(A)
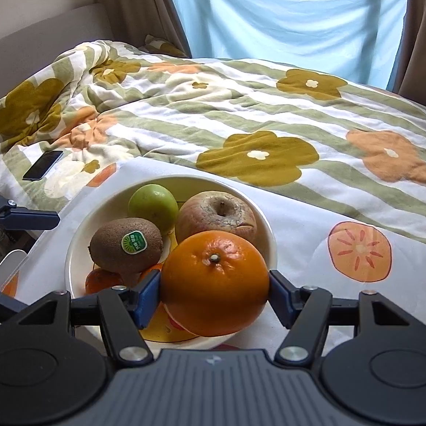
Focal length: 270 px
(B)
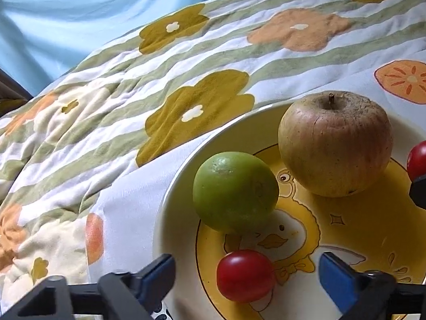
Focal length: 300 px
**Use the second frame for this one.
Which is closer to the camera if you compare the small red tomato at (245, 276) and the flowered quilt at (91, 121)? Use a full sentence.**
Of the flowered quilt at (91, 121) and the small red tomato at (245, 276), the one nearer the lens is the small red tomato.

